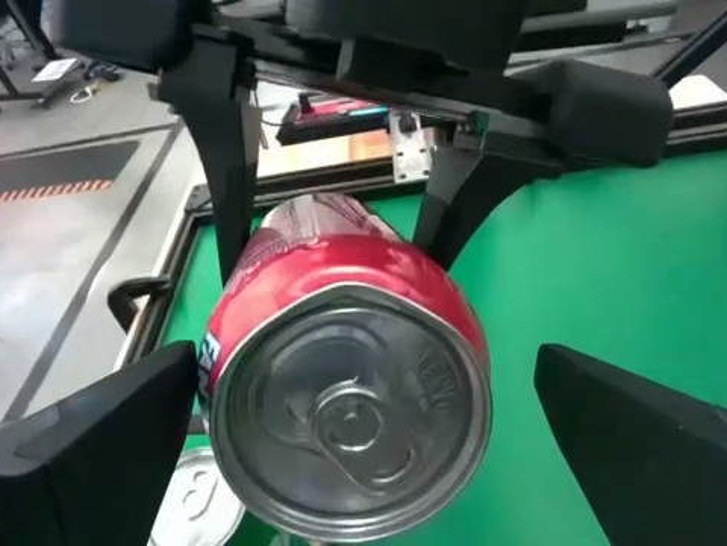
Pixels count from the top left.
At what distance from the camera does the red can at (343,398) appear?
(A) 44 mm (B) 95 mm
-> B
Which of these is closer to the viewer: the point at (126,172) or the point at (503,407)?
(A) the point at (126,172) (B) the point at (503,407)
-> B
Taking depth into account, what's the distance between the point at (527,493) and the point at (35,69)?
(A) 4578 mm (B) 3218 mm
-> A
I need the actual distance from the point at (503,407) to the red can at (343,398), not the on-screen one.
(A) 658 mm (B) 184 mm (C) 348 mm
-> C
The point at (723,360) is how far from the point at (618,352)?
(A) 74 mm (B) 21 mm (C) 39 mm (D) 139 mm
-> A
